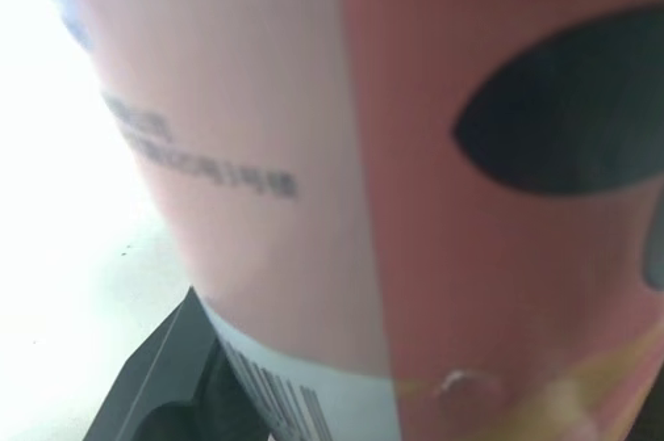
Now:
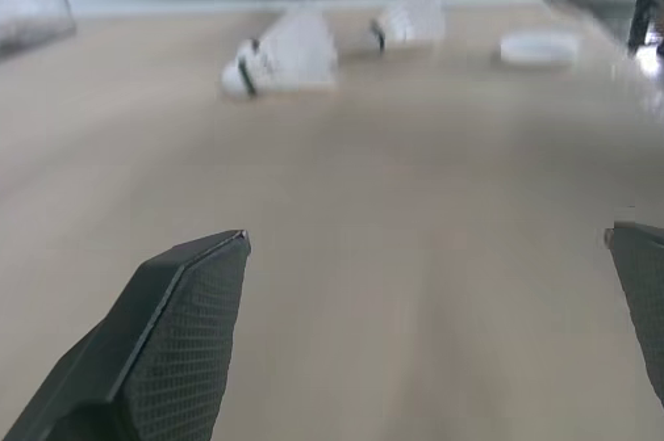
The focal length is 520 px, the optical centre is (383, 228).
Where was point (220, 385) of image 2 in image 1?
on the gripper
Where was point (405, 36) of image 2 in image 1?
out of view
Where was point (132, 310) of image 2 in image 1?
on the gripper
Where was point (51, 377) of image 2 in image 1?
on the gripper
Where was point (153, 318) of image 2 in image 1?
on the gripper
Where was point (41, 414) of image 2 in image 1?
on the gripper
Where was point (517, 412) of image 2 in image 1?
out of view
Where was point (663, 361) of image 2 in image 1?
on the gripper
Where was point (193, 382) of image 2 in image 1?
on the gripper
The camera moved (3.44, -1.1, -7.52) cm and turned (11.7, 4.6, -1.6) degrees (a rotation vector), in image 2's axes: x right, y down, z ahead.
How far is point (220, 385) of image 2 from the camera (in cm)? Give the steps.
Match in image 1: it moves with the camera, so can't triangulate
Depth: about 8.1 cm
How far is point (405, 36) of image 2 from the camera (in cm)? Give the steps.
Match in image 1: out of view, so can't triangulate
Depth: about 48.6 cm
